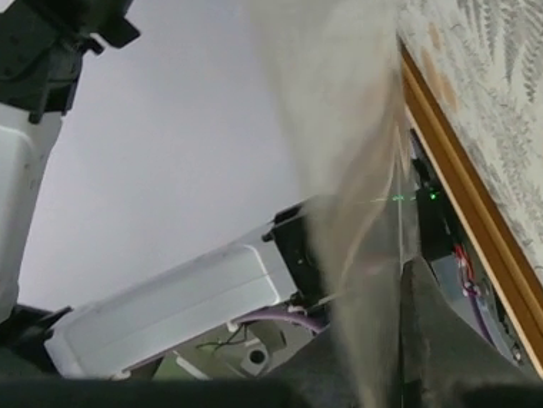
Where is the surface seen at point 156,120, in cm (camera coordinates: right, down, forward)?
(-13.2, -10.0, 78.2)

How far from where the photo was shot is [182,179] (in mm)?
837

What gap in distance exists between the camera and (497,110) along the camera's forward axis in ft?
0.950

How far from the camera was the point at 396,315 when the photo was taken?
10.1cm

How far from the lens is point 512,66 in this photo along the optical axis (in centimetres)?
24.7

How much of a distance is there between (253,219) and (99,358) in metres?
0.393

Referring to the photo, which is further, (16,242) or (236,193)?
(236,193)

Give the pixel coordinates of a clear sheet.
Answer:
(335,83)

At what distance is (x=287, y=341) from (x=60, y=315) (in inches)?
22.35

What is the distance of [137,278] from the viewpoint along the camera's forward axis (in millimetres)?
930

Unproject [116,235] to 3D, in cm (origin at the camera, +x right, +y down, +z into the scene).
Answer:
(-19.8, 4.1, 87.9)

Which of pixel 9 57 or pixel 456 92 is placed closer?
pixel 456 92

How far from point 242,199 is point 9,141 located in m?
0.410

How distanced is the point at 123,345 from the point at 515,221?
330mm

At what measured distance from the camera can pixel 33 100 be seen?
0.480 m

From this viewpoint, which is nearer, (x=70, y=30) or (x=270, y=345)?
(x=70, y=30)

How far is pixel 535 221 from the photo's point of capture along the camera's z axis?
290mm

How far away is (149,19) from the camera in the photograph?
0.707m
